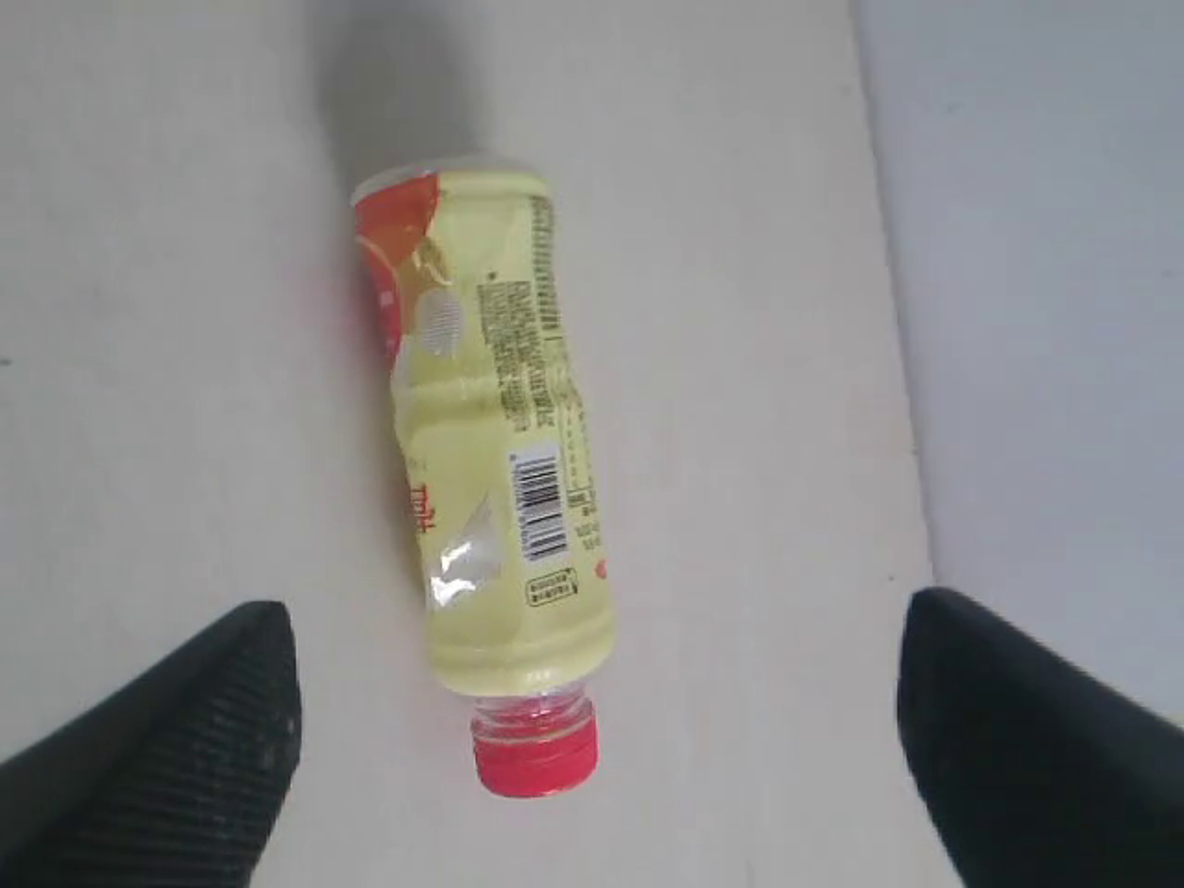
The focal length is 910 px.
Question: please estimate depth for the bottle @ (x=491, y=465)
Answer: 27.1 cm.

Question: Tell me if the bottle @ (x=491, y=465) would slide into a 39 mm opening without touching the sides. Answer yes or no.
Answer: No.

